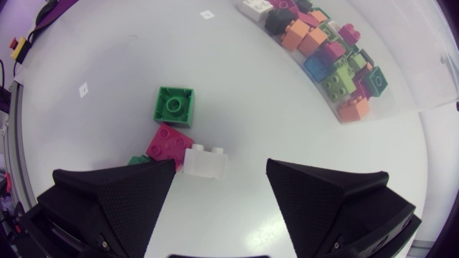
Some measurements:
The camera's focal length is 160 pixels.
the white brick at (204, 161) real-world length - 3.1 centimetres.
